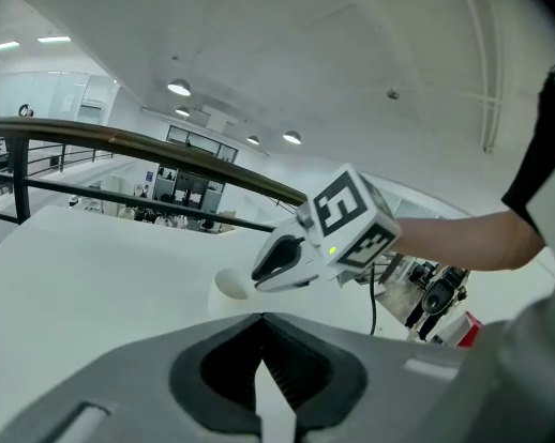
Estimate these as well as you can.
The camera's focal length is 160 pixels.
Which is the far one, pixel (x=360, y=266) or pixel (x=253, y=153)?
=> Pixel (x=253, y=153)
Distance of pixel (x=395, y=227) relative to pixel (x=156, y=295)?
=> Approx. 36.5 cm
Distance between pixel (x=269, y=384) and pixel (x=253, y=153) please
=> Approx. 751.2 cm
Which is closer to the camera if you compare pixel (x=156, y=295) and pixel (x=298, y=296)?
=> Pixel (x=156, y=295)
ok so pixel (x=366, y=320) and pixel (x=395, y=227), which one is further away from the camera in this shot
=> Pixel (x=366, y=320)
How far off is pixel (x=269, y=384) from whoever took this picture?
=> Approx. 17.6 cm
